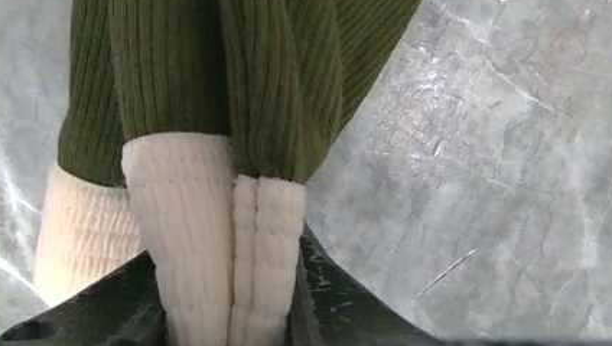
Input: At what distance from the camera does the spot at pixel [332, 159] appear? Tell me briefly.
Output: From where the picture was taken, the spot at pixel [332, 159] is about 160 mm away.
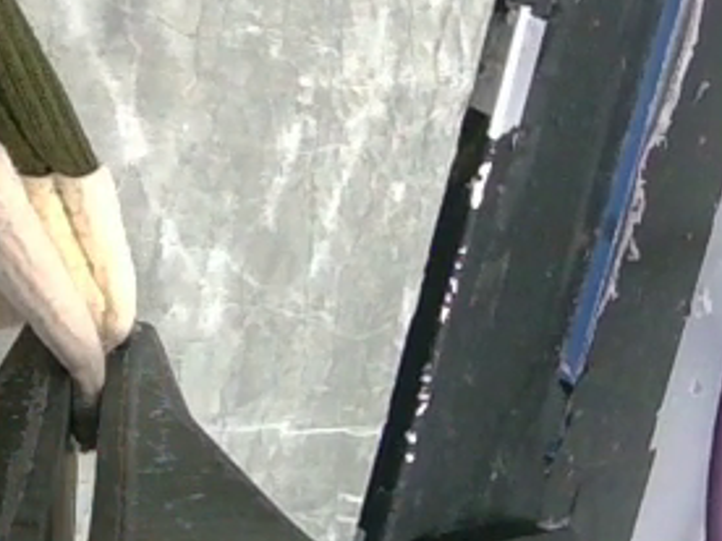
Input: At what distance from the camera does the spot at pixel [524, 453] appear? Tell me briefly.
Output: From where the picture was taken, the spot at pixel [524, 453] is about 321 mm away.
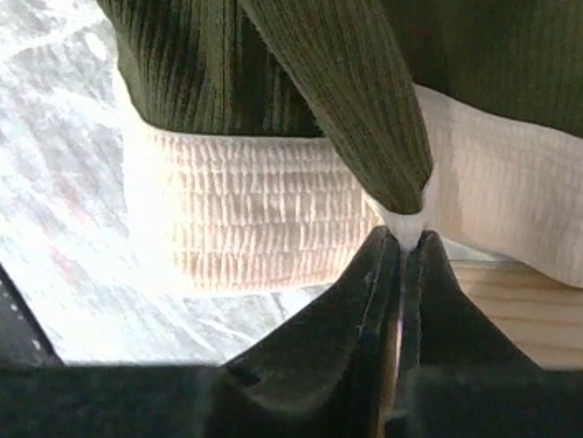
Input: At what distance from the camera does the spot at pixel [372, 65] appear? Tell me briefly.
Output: From where the picture was taken, the spot at pixel [372, 65] is about 122 mm away.
